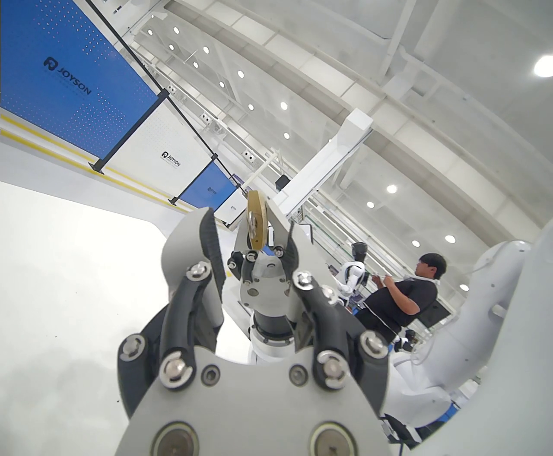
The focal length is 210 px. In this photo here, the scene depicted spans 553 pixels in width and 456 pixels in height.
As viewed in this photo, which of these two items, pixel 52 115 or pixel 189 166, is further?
pixel 189 166

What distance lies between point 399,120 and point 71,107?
17.636 feet

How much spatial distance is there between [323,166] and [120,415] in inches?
197.88

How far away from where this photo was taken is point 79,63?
1.474 m

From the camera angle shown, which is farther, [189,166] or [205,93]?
[205,93]

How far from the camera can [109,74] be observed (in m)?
1.691

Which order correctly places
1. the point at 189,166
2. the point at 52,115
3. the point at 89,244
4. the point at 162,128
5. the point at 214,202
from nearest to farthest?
the point at 89,244 → the point at 52,115 → the point at 162,128 → the point at 189,166 → the point at 214,202

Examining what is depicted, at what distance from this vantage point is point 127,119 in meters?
2.096

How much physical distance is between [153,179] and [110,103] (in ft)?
3.952

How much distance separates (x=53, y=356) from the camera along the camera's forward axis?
0.223m

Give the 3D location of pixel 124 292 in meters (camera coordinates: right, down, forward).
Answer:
(-0.268, 0.121, 0.395)

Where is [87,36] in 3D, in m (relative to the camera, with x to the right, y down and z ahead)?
(-1.325, -1.476, 1.379)

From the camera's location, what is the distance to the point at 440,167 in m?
4.061

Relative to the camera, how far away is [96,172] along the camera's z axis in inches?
84.32

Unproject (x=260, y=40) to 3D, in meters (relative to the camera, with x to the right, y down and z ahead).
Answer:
(-0.020, -4.812, 5.007)

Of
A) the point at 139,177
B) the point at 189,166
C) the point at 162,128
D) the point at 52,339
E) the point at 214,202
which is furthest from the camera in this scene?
the point at 214,202

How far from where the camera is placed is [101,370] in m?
0.255

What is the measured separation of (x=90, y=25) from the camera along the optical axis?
1349 millimetres

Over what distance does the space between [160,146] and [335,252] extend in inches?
239.66

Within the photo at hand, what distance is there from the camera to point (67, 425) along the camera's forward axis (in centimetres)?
18.2

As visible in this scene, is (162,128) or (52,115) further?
(162,128)

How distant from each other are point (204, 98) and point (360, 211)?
6.569 meters

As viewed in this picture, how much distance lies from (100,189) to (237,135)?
583.2 centimetres
